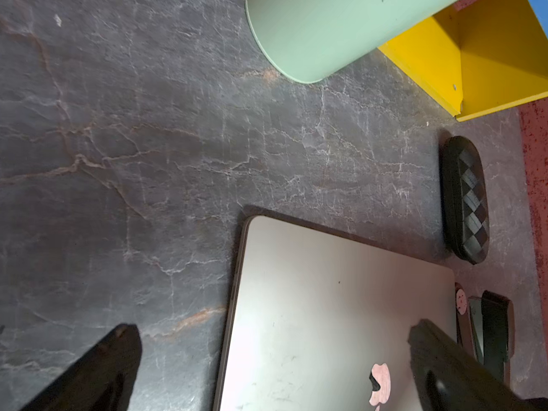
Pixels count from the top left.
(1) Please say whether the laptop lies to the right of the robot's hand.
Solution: Yes.
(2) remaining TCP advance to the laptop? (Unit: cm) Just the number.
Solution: 9.7
